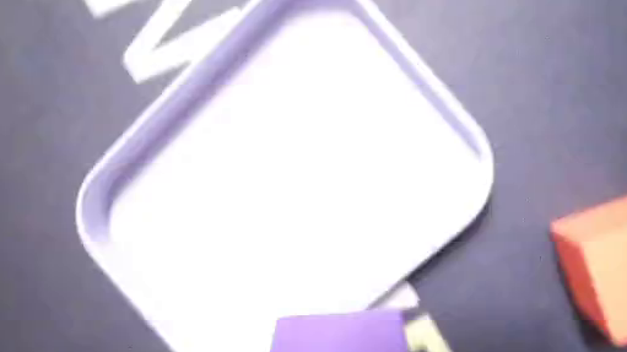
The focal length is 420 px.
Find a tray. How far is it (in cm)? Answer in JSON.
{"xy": [140, 172], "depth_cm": 14.2}
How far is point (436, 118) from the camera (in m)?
0.13
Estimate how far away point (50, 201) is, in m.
0.15
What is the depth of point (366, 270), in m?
0.13
